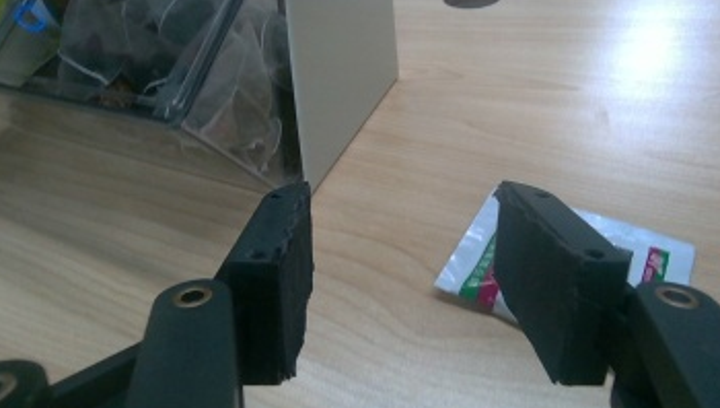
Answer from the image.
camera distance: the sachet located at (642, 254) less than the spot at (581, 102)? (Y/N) Y
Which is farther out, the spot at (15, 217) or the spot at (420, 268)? spot at (15, 217)
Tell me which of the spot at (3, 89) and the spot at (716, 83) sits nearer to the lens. spot at (3, 89)
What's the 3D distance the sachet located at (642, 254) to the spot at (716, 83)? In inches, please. 5.9
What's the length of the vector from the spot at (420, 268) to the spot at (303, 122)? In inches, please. 3.4
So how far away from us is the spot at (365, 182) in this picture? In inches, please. 9.2
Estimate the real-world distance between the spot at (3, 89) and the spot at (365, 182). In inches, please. 6.7
